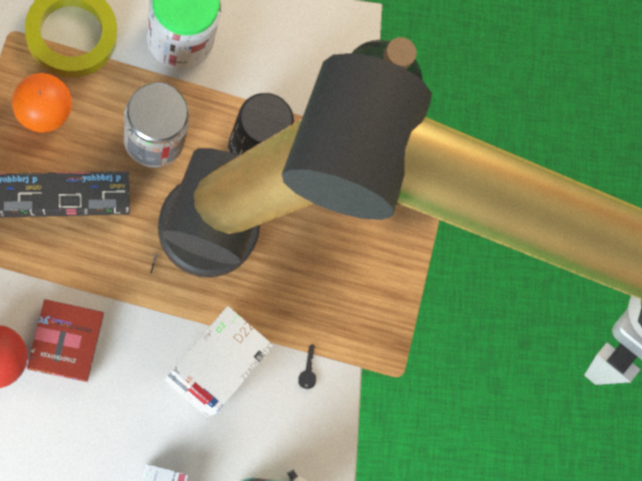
In this photo, of pixel (508, 142) and pixel (199, 29), the one closer to the camera is pixel (199, 29).
In this photo, of pixel (504, 480) and pixel (184, 28), the one closer to the camera is pixel (184, 28).
Seen from the camera, the box seen at (45, 194) lies at a depth of one hundred twenty-eight centimetres.
The can seen at (259, 121) has a depth from the camera of one hundred twenty-six centimetres.
The estimated depth of pixel (260, 302) from the camera is one hundred thirty-four centimetres.
Pixel (291, 468) lies at roughly one hundred thirty-one centimetres from the camera.
